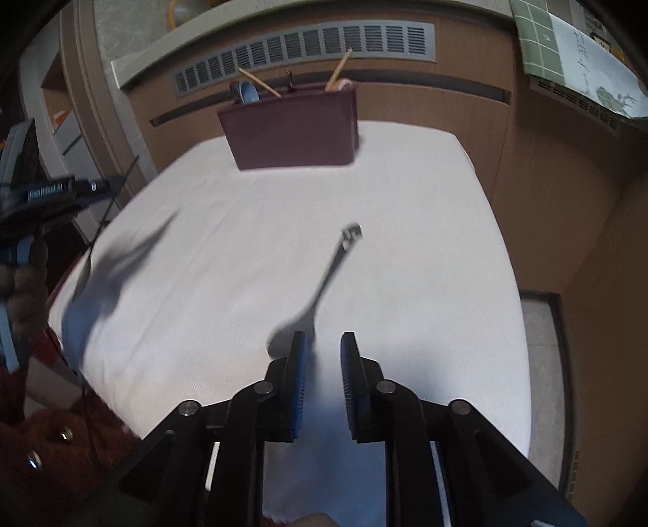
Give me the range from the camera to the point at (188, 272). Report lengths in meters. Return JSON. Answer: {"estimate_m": 0.216}
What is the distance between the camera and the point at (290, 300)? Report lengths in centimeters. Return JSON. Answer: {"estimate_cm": 18.0}
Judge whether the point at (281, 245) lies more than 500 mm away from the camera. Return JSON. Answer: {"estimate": false}
